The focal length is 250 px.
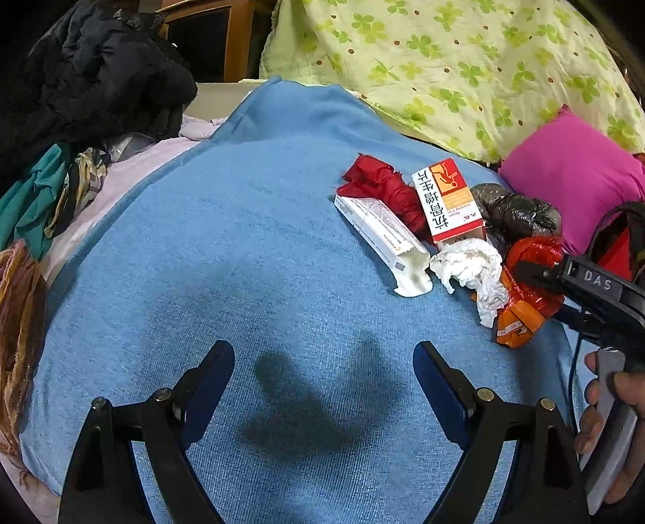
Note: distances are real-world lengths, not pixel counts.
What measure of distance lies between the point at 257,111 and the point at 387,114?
342 mm

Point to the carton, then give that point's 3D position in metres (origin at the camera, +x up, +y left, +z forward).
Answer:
[448, 201], at (0.065, -0.109, 0.186)

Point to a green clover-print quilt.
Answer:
(443, 60)

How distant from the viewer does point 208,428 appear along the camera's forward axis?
0.343 feet

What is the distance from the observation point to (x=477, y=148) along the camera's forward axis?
0.614 m

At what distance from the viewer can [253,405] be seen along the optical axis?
118 mm

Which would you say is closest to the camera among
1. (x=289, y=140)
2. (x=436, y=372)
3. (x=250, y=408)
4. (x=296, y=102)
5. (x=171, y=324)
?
(x=436, y=372)

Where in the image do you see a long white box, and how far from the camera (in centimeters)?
(383, 233), 19.4 centimeters

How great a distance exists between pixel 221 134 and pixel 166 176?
0.537 ft

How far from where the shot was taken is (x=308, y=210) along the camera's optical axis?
23.8 centimetres

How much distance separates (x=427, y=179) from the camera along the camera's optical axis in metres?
0.203

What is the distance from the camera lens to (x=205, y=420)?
0.080 meters

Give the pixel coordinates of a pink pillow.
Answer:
[572, 186]

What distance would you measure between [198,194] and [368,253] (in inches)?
7.42

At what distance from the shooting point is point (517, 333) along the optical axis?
0.502 feet

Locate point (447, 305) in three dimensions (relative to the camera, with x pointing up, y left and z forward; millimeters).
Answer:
(-23, -102, 182)

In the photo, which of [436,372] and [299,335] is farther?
[299,335]

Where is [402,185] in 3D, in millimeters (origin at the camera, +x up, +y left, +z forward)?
(94, -84, 232)

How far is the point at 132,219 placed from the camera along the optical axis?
19.8 cm

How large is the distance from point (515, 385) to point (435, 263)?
125 millimetres

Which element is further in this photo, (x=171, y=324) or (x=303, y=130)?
(x=303, y=130)
